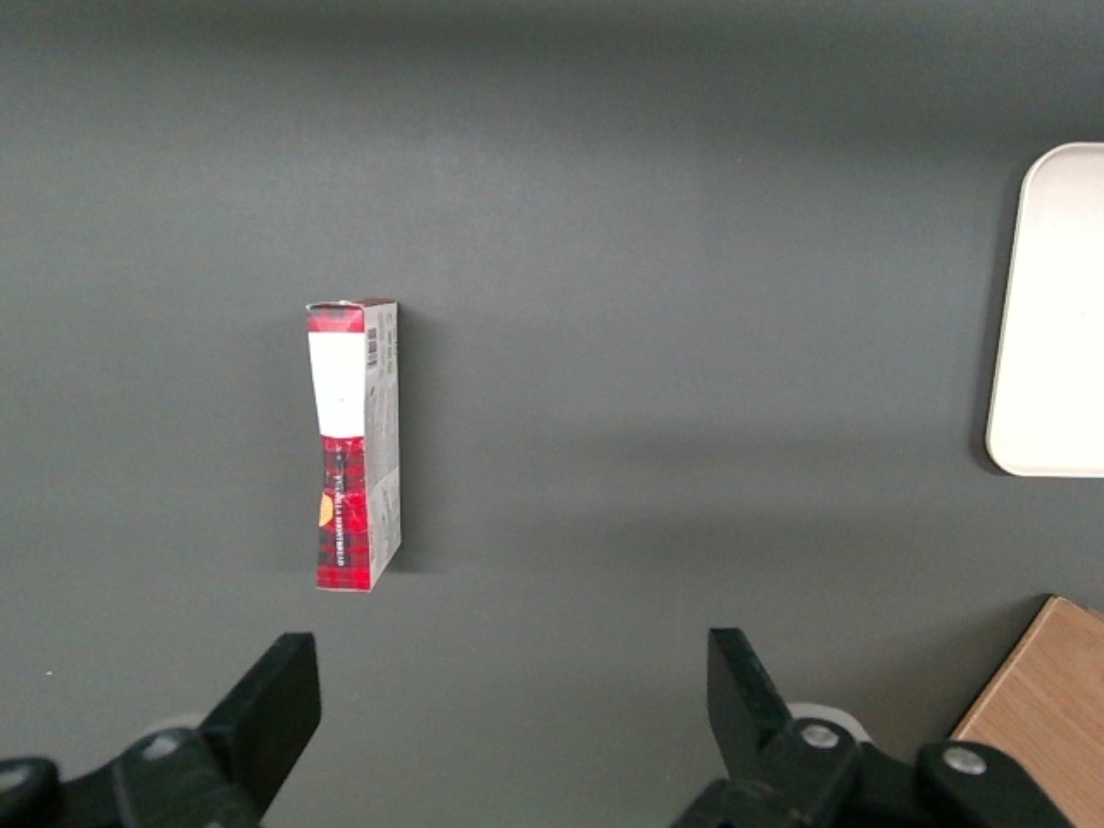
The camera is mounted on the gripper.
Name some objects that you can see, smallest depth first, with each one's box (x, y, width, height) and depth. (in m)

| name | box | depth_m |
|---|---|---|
| red and white box | [307, 298, 95, 294] | 0.434 |
| brown wooden block | [952, 597, 152, 229] | 0.546 |
| white tray | [987, 143, 117, 335] | 0.547 |

